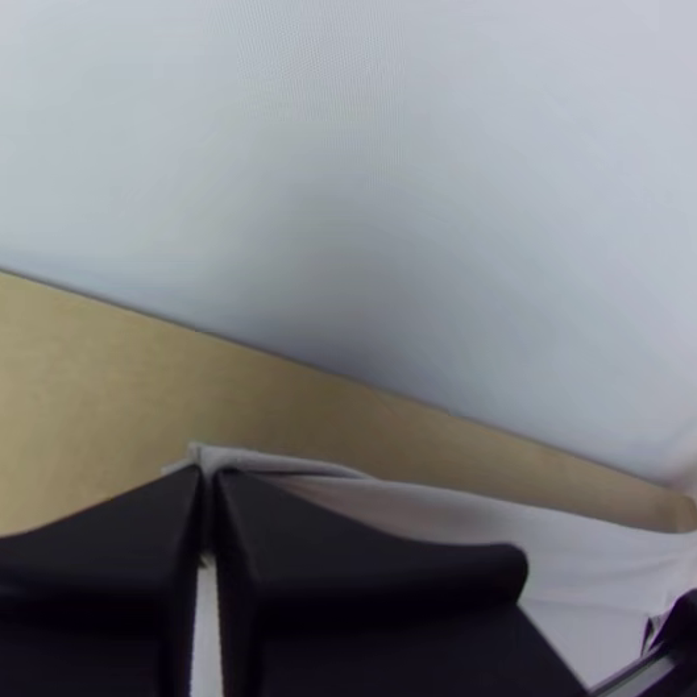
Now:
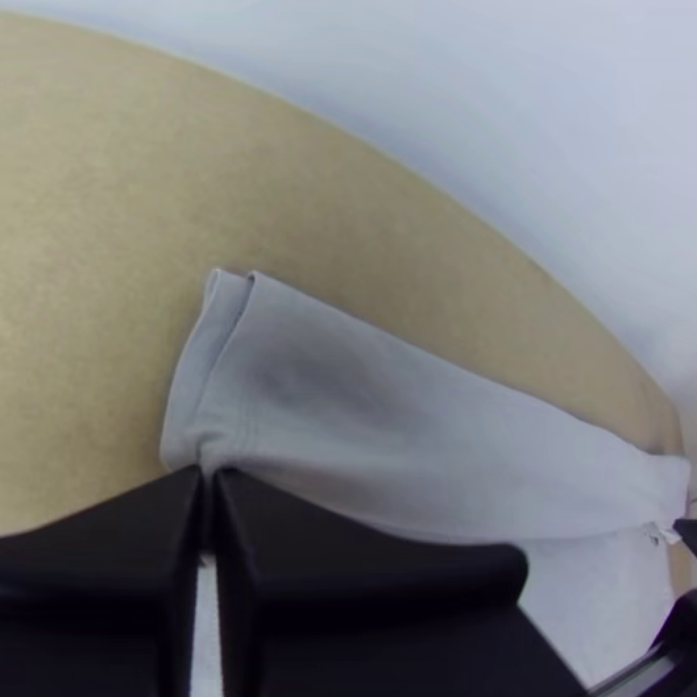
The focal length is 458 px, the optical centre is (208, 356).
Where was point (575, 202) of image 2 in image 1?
[595, 373]
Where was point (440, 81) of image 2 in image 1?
[454, 295]
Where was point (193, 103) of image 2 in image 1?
[155, 397]
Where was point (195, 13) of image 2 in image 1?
[150, 251]
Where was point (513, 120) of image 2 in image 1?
[535, 317]
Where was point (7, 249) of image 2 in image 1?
out of view
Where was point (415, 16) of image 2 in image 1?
[427, 225]
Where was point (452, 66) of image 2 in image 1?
[469, 276]
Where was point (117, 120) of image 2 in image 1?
[63, 453]
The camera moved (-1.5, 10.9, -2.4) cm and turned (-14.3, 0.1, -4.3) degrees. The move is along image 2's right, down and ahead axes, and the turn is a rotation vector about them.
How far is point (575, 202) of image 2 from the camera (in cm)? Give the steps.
Same point in image 1: (595, 373)
Lens distortion: too large to triangulate
Depth by eye ≈ 29.2 cm
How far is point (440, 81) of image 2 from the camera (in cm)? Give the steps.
Same point in image 1: (454, 295)
Lens distortion: too large to triangulate
Depth by eye ≈ 24.0 cm
